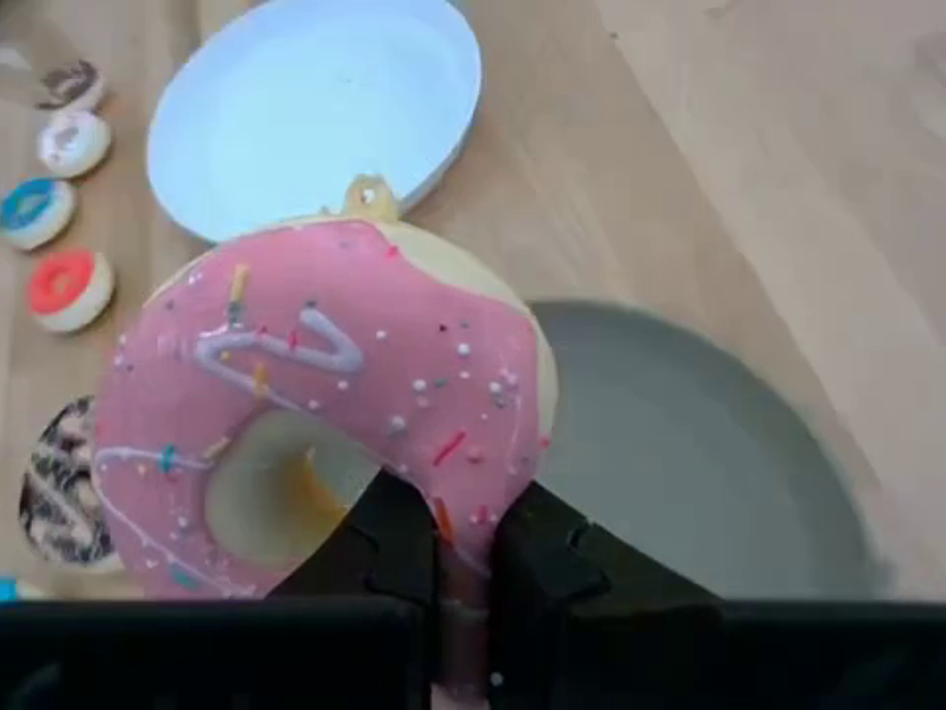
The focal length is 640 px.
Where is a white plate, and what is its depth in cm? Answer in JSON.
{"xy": [324, 95], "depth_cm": 36.4}
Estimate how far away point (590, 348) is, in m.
0.26
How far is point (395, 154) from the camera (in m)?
0.33
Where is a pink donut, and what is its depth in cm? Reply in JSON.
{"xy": [302, 324], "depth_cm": 8.6}
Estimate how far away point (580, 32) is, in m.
0.35
